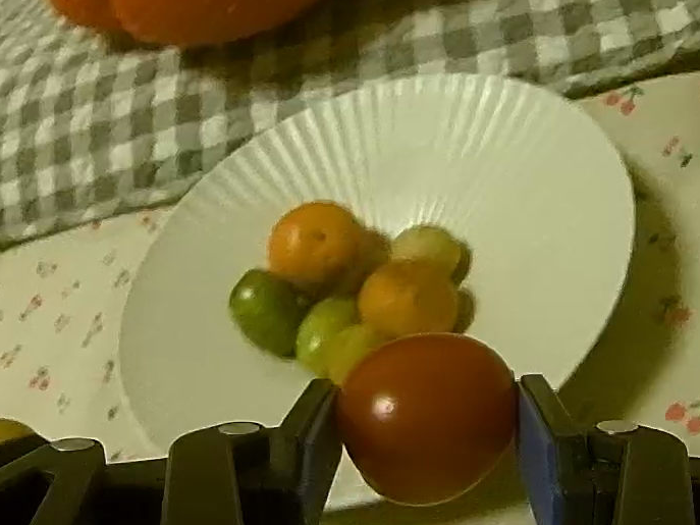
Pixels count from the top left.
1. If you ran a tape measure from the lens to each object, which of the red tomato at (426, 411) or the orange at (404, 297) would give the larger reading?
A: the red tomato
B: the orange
B: the orange
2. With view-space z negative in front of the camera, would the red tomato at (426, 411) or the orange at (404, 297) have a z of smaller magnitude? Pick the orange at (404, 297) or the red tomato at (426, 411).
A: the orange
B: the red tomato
B: the red tomato
